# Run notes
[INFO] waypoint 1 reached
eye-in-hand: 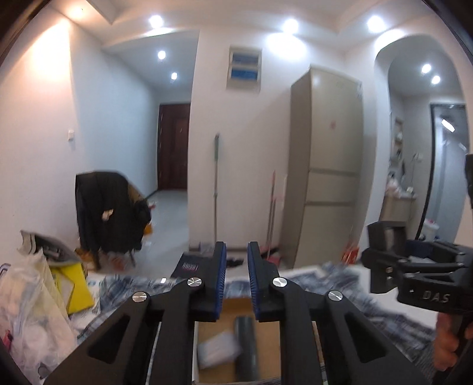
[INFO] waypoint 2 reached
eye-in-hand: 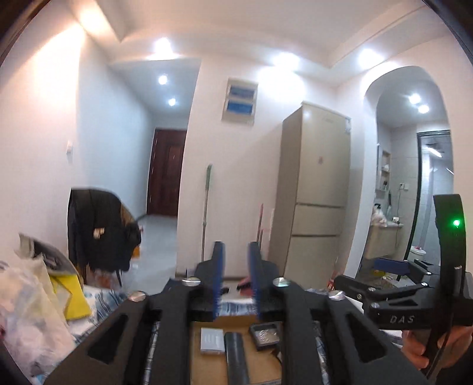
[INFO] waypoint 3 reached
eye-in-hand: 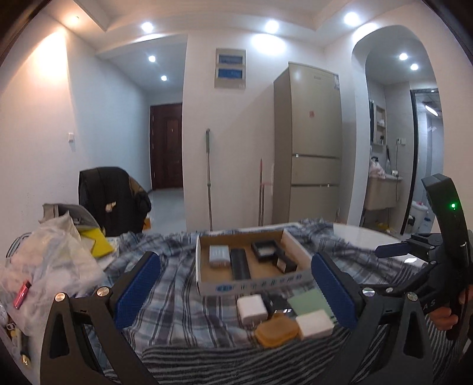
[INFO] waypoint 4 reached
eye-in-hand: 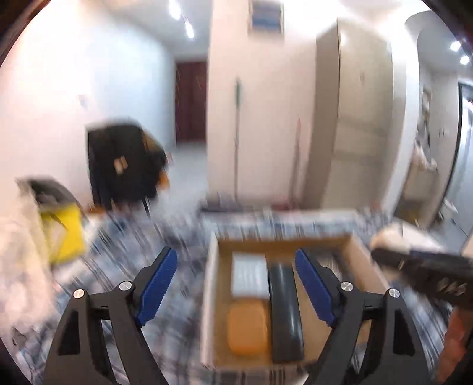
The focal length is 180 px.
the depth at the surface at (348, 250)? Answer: ~0.27 m
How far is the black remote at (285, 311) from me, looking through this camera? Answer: ~0.18 m
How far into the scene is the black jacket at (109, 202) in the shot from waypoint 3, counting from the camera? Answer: ~1.22 m
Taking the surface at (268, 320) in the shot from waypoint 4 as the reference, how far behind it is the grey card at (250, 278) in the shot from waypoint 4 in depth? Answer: ~0.04 m
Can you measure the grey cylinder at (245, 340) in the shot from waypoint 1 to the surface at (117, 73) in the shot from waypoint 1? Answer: ~3.04 m
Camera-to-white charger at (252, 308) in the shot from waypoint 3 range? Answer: ~0.25 m
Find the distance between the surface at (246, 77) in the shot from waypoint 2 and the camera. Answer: ~1.63 m
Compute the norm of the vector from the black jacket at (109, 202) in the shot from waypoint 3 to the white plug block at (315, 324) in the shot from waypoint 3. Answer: ~1.54 m
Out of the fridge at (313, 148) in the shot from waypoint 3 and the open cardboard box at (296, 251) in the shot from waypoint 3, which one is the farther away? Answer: the fridge
